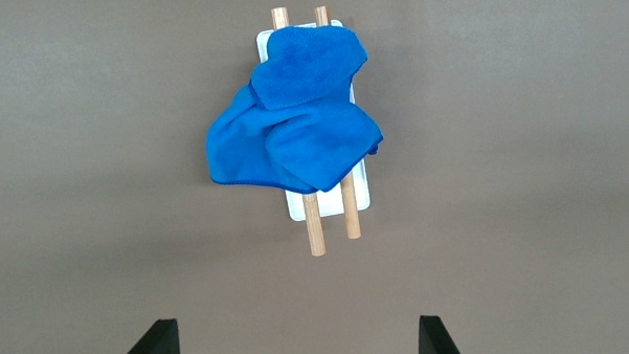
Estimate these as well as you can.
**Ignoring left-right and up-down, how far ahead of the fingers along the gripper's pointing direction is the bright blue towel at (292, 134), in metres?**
Close to 0.219 metres.

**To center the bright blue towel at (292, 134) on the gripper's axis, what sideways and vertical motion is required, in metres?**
The gripper should go 0.022 metres to the left and 0.077 metres up.

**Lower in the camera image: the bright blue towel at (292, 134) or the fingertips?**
In the camera image, the fingertips appear lower than the bright blue towel at (292, 134).

